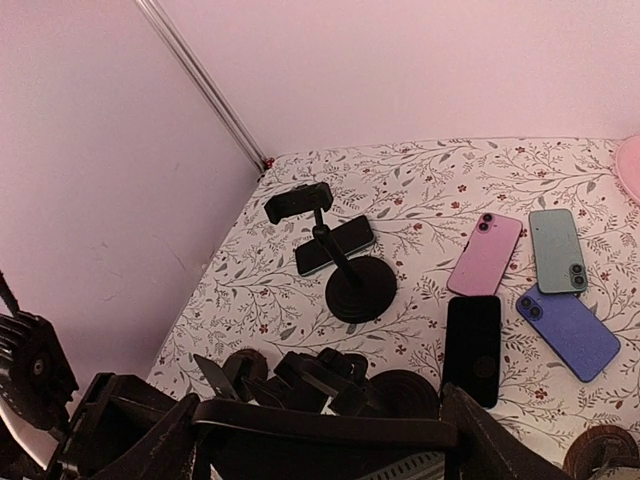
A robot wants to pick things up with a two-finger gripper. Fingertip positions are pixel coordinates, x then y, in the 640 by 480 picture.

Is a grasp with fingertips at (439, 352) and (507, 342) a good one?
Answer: Yes

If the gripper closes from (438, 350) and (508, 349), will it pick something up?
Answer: Yes

